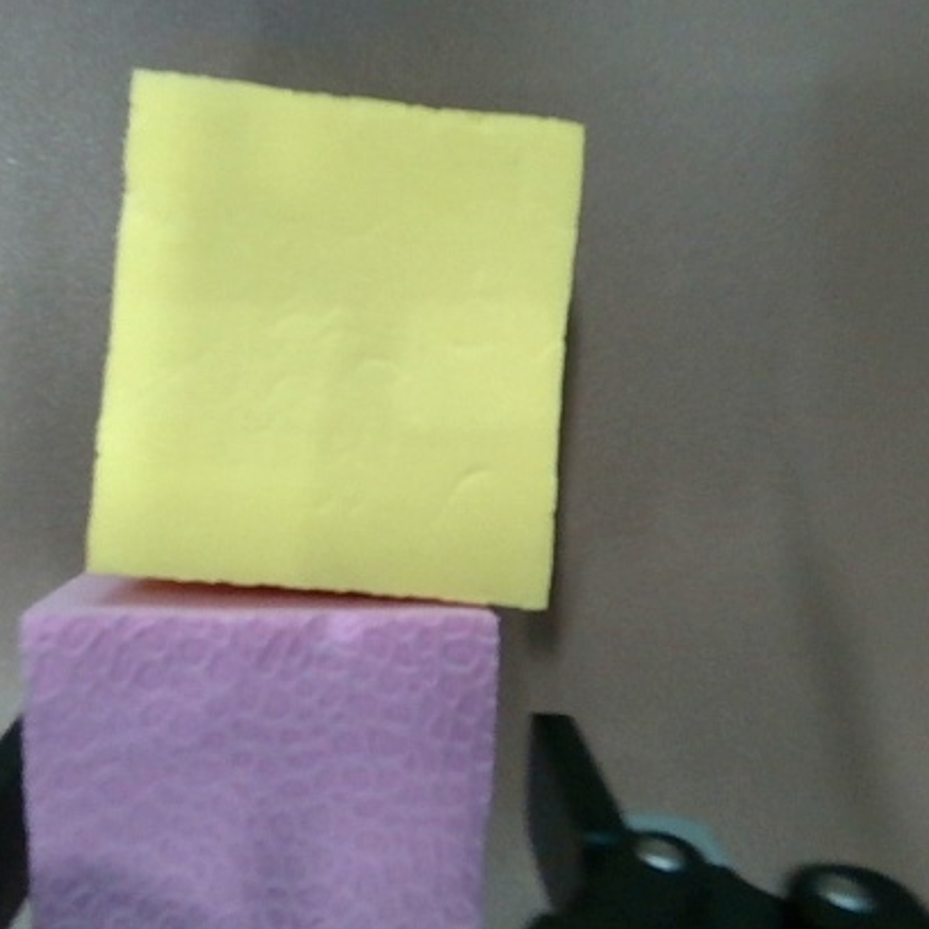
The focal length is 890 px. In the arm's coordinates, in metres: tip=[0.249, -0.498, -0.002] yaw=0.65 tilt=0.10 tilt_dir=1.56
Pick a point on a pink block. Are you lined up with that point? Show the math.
Pink block: at (260, 761)
Spot straight below the gripper: (300, 769)
Gap right in the picture ≈ -0.004 m
Gap up in the picture ≈ 0.022 m
Picture right, in the arm's axes = (cos(yaw), sin(yaw)) = (cos(0.65), sin(0.65)) = (0.796, 0.605)
Picture up, in the arm's axes = (-sin(yaw), cos(yaw)) = (-0.605, 0.796)
Move = gap right × picture right + gap up × picture up = -0.004 × (0.796, 0.605) + 0.022 × (-0.605, 0.796) = (-0.016, 0.015) m
Goal = tip + move = (0.249, -0.498) + (-0.016, 0.015) = (0.233, -0.483) m
Distance to move = √((-0.016)² + 0.015²) = 0.022 m
Lined up (within 0.02 m)? 0.022 ≥ 0.02, so no
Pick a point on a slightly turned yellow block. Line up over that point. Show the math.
Slightly turned yellow block: at (331, 415)
Spot straight below the gripper: (300, 769)
Gap right in the picture ≈ 0.005 m
Gap up in the picture ≈ 0.065 m
Picture right, in the arm's axes = (cos(yaw), sin(yaw)) = (cos(0.65), sin(0.65)) = (0.796, 0.605)
Picture up, in the arm's axes = (-sin(yaw), cos(yaw)) = (-0.605, 0.796)
Move = gap right × picture right + gap up × picture up = 0.005 × (0.796, 0.605) + 0.065 × (-0.605, 0.796) = (-0.035, 0.055) m
Goal = tip + move = (0.249, -0.498) + (-0.035, 0.055) = (0.214, -0.443) m
Distance to move = √((-0.035)² + 0.055²) = 0.065 m
Lined up already (within 0.02 m)? 0.065 ≥ 0.02, so no
